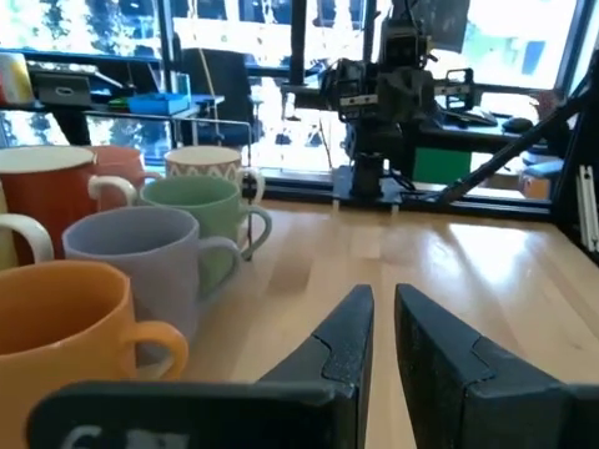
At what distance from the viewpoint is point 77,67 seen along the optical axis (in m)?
1.89

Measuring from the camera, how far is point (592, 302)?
471mm

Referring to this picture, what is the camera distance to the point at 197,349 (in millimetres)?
391

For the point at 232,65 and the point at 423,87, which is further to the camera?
the point at 232,65

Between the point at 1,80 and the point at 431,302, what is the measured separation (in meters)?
2.26

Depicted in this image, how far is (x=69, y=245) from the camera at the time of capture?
0.29 meters

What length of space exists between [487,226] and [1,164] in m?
0.66

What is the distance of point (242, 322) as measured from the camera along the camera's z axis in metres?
0.43

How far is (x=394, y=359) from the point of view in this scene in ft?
1.25

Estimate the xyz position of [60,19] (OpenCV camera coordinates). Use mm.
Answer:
(-1601, -1386, 2908)

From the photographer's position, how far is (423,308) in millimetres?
85

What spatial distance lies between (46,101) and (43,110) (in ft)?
0.14

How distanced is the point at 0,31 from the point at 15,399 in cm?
360.5

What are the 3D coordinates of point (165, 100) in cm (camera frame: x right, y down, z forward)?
(-62.2, -58.2, 197.2)

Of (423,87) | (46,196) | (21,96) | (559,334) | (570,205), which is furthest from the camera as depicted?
(21,96)

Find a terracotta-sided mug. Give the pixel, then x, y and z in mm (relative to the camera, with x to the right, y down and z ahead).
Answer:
(40,187), at (-209, -30, 351)

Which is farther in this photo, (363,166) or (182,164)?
(363,166)

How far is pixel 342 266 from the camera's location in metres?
0.54
